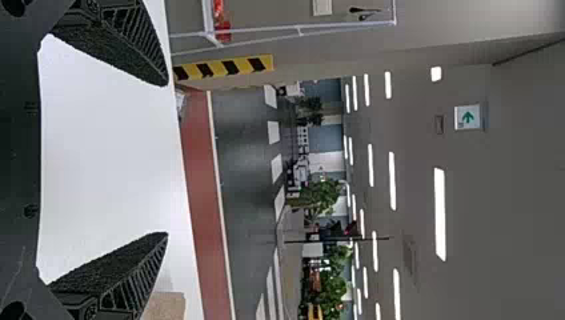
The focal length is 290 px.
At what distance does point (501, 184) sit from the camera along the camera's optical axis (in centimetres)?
258.8

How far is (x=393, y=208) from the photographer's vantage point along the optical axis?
635.3cm

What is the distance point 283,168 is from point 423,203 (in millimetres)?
4987

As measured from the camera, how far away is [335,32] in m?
1.900

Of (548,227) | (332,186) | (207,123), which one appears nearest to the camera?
(548,227)

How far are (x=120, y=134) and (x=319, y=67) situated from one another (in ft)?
6.368

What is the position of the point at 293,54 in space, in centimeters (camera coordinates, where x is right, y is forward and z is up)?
(7.7, 197.6, 71.8)

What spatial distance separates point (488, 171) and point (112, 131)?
3.273 metres

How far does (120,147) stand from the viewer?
37.5cm

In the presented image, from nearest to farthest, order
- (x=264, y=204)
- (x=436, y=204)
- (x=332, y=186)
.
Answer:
(x=436, y=204) < (x=264, y=204) < (x=332, y=186)

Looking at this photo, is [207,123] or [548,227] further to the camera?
[207,123]

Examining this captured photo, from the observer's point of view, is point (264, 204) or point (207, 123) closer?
point (207, 123)

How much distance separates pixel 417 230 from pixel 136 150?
17.495 ft

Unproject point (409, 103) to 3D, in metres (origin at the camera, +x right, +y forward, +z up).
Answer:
(2.167, 4.900, 0.945)

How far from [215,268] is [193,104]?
5.216ft

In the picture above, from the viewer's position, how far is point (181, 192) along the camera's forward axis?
52.8 centimetres

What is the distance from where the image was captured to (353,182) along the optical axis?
1009.9 centimetres

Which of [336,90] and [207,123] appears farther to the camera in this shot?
[336,90]

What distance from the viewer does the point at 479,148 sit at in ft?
9.508

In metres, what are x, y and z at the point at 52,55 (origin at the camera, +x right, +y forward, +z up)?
(-0.231, 0.287, 0.104)

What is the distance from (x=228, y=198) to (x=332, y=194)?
6587 mm

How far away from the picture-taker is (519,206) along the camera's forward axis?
7.786ft

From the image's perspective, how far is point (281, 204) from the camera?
8222 millimetres
